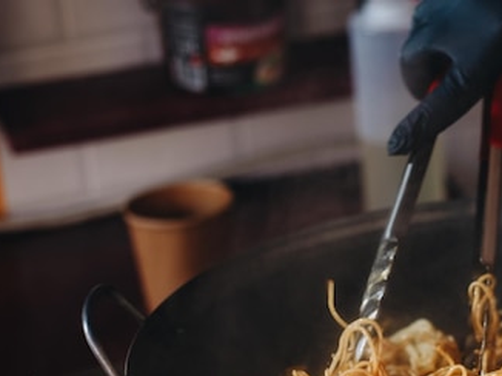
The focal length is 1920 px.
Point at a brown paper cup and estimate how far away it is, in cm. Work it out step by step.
Position in the image: (177, 233)
Endpoints: (142, 293), (211, 181)
Apparent size = √((211 − 142)² + (293 − 181)²) = 132 px
Real size ≈ 8.6 cm
Distance = focal length × real size ÷ apparent size = 1920 × 8.6 ÷ 132 = 125.1 cm
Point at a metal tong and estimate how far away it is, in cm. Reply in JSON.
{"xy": [411, 196], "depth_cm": 100.8}
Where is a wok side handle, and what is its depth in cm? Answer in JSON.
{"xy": [91, 332], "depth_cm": 96.2}
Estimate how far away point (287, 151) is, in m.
1.465
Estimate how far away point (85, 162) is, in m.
1.433
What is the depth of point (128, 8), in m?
1.403
